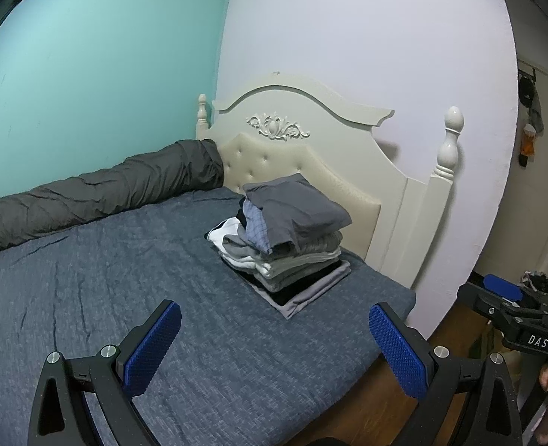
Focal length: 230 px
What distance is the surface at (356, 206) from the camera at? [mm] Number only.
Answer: 738
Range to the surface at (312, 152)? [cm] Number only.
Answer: 82.3
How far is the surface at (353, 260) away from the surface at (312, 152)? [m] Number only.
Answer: 0.412
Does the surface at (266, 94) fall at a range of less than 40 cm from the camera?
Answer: no
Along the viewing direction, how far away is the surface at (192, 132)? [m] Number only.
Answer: 1.404
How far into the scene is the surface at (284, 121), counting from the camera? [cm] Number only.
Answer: 87.6
